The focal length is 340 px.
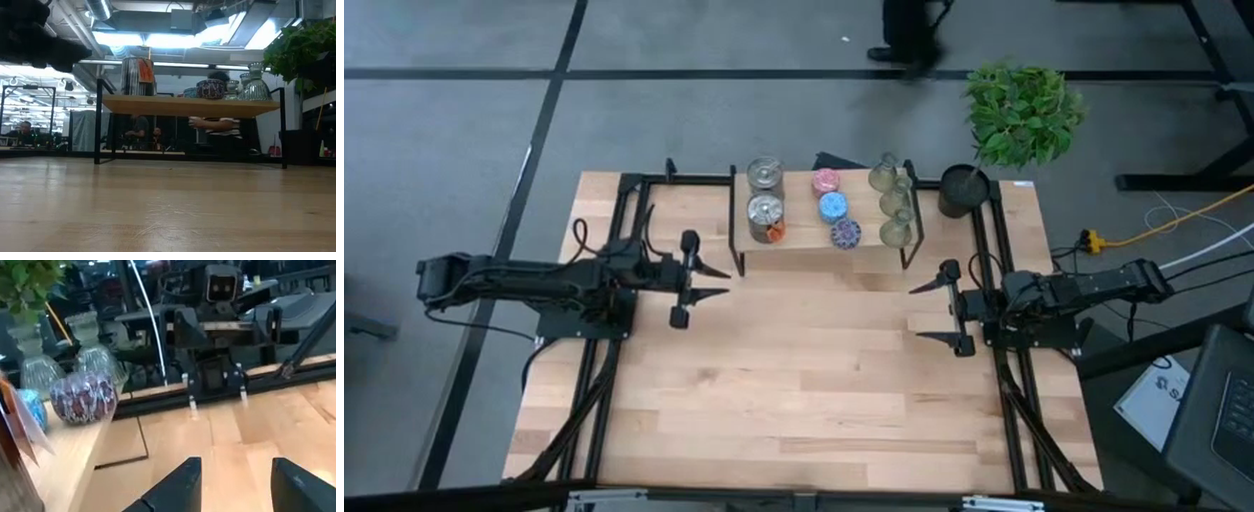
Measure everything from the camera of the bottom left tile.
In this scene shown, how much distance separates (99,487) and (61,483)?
0.28 metres

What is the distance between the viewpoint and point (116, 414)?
0.76m

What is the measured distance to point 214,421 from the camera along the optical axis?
63.6 cm

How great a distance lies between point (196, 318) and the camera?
0.51 meters

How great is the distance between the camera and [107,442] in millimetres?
653

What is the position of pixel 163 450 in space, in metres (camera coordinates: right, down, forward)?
(-0.006, 0.110, 0.571)

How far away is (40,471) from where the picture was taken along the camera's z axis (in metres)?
0.27

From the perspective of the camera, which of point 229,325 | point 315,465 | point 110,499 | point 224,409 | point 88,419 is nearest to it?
point 88,419

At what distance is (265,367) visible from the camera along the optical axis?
0.81 metres

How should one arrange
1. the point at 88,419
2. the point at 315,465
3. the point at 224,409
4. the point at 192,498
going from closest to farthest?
1. the point at 192,498
2. the point at 88,419
3. the point at 315,465
4. the point at 224,409

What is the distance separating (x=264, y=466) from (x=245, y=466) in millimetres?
27

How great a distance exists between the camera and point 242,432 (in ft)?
1.87

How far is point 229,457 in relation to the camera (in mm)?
500

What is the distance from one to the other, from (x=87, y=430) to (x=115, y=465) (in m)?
0.26

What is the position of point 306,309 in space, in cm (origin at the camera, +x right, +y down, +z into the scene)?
(47.8, -26.4, 114.9)

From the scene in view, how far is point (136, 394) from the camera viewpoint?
2.762 ft

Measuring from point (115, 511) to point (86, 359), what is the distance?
20.0 centimetres

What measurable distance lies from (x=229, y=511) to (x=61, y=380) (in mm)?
238

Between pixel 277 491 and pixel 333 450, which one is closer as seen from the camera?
pixel 277 491

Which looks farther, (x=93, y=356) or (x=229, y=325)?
(x=229, y=325)

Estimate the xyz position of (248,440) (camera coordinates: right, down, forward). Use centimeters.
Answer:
(13.1, 8.9, 53.6)

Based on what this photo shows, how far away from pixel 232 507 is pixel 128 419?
0.39m

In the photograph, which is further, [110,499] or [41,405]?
[110,499]
